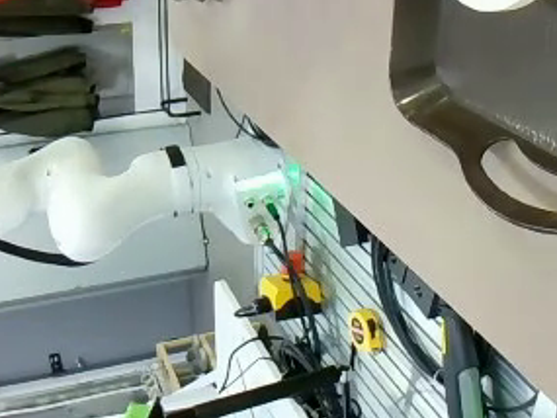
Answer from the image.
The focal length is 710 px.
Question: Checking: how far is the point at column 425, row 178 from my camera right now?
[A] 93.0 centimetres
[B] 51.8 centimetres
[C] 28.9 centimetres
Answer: [B]

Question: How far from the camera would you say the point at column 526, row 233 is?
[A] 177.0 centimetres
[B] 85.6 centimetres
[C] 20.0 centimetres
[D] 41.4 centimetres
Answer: [D]

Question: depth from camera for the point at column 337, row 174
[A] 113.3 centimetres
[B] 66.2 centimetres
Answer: [B]

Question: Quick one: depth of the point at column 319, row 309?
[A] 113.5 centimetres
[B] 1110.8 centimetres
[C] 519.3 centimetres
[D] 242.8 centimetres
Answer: [A]

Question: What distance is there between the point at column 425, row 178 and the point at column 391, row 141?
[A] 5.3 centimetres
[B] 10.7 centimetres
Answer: [A]

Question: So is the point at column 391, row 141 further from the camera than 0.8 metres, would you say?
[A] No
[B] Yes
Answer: [A]

